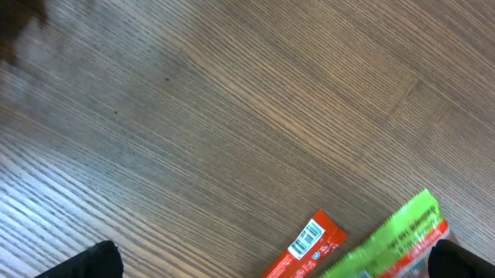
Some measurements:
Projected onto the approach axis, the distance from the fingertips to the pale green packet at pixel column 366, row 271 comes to 12.8cm.
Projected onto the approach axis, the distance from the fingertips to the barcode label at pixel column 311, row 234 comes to 12.9cm.
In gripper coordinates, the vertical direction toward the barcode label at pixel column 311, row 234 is down.
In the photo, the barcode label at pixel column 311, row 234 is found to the right of the gripper.
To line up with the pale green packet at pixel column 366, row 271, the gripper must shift right.
